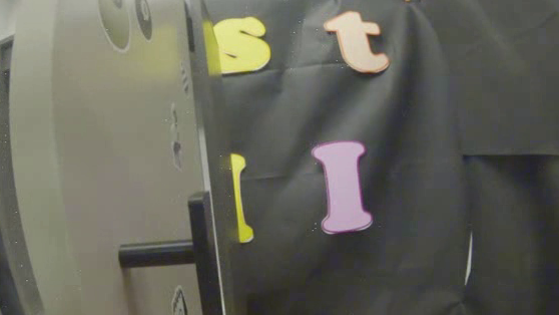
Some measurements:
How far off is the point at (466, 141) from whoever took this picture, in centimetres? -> 93.4
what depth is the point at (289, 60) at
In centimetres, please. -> 104.0
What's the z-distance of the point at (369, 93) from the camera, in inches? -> 40.3
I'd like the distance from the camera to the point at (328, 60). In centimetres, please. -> 103.5
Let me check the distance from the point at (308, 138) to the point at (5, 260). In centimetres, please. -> 122.2
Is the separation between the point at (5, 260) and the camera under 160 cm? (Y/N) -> Y
